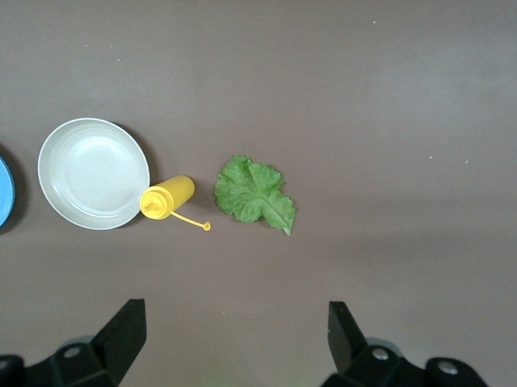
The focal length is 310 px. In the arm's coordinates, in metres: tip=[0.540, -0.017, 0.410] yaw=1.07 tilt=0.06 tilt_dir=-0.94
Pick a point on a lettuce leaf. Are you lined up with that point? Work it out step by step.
Lettuce leaf: at (248, 195)
Where the gripper would land: (258, 190)
Error right in the picture ≈ -0.017 m
Error up in the picture ≈ -0.010 m
Picture right, in the arm's axes = (cos(yaw), sin(yaw)) = (cos(1.07), sin(1.07)) = (0.480, 0.877)
Picture up, in the arm's axes = (-sin(yaw), cos(yaw)) = (-0.877, 0.480)
Move = error right × picture right + error up × picture up = -0.017 × (0.480, 0.877) + (-0.010) × (-0.877, 0.480) = (0.001, -0.020) m
Goal = tip + move = (0.540, -0.017) + (0.001, -0.020) = (0.541, -0.037) m
Distance to move = √(0.001² + (-0.020)²) = 0.02002 m
Lined up (within 0.02 m)? 0.02002 ≥ 0.02, so no
